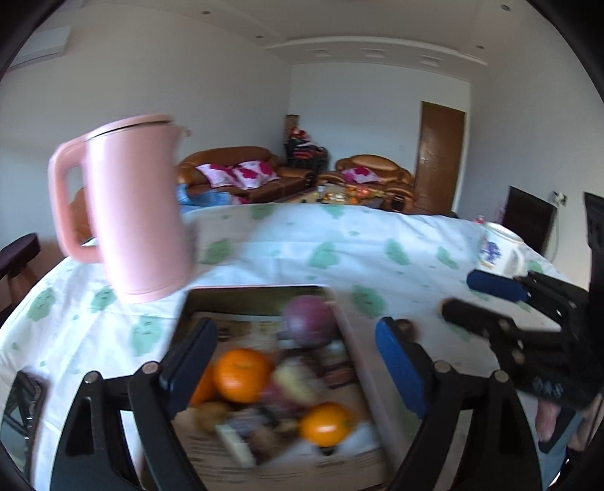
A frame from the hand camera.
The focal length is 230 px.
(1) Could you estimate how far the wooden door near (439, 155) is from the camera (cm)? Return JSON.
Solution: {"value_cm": 328.8}
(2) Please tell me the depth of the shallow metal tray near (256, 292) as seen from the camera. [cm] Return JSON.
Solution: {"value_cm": 23.2}
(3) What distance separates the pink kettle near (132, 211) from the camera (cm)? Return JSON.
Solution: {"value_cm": 21.2}
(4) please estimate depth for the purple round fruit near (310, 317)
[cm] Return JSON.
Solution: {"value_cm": 19.4}
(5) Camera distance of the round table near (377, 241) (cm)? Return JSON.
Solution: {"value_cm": 41.6}
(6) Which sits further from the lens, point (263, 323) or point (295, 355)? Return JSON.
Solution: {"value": "point (263, 323)"}
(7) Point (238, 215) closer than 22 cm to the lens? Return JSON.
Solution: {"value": false}
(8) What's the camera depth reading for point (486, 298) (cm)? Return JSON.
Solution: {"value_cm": 28.4}
